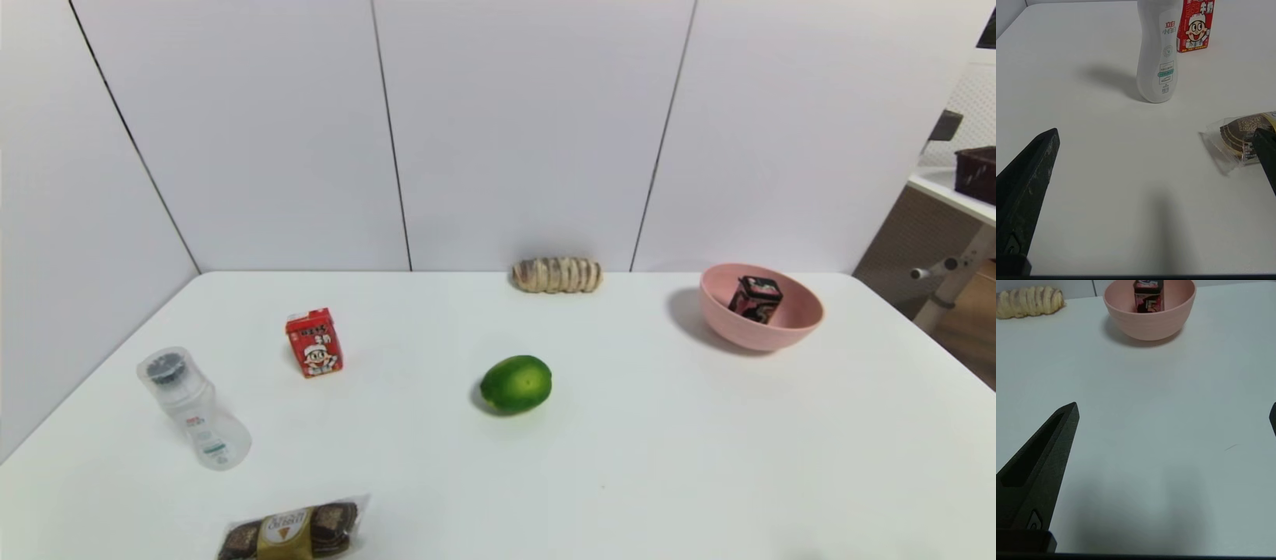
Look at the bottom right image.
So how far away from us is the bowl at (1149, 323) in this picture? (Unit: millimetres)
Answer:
363 mm.
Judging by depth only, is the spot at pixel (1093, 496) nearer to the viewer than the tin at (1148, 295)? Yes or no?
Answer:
Yes.
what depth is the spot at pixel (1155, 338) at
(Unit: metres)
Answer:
0.399 m.
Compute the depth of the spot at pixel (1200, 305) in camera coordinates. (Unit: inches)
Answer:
19.6 in.
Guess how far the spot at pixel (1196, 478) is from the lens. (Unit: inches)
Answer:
10.8 in.
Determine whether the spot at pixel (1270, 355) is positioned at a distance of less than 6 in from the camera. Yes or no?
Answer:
No.
